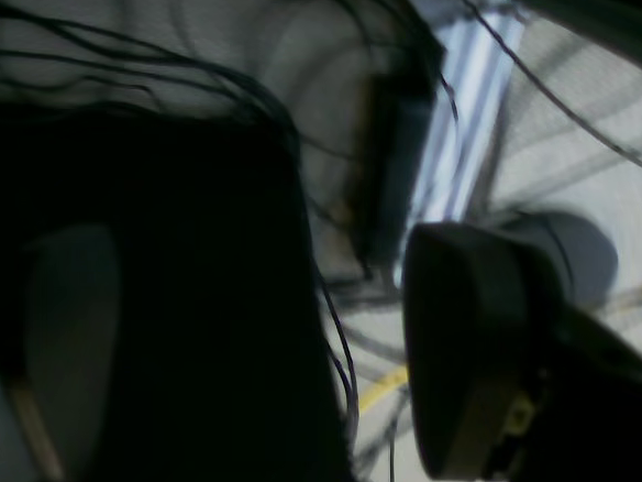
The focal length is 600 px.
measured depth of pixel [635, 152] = 60.7 centimeters
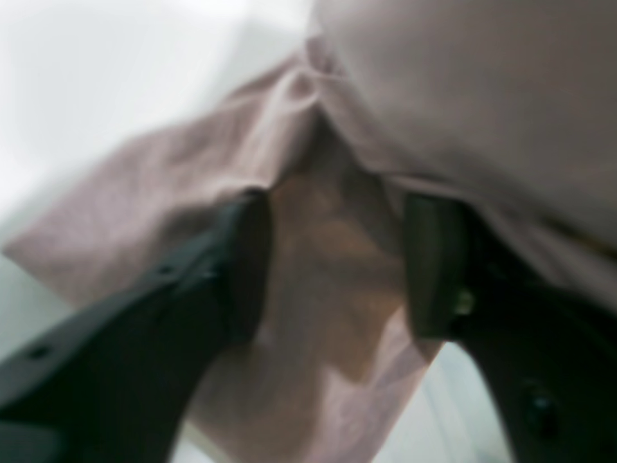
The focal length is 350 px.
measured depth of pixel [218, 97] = 12.1 centimeters
